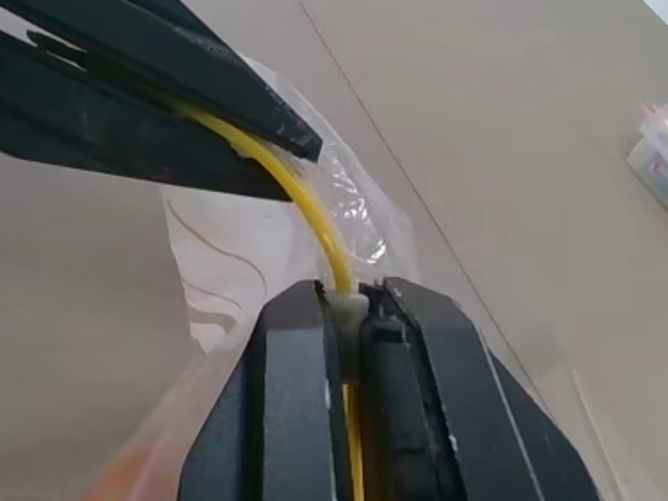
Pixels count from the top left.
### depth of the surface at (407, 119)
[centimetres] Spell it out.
Thirty-four centimetres

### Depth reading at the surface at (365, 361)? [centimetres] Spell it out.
Eight centimetres

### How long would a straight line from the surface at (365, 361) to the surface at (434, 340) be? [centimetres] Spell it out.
One centimetre

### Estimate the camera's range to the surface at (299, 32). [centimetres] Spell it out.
Thirty-four centimetres

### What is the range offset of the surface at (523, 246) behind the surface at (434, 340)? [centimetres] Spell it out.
Twenty-five centimetres

